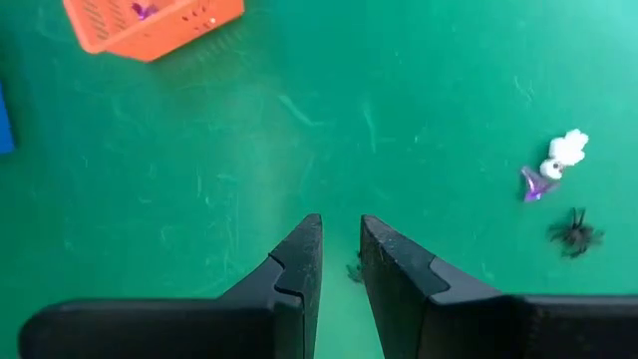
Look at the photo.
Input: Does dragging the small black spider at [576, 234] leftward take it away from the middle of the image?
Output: no
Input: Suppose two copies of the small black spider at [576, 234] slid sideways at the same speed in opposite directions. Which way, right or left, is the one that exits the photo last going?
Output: left
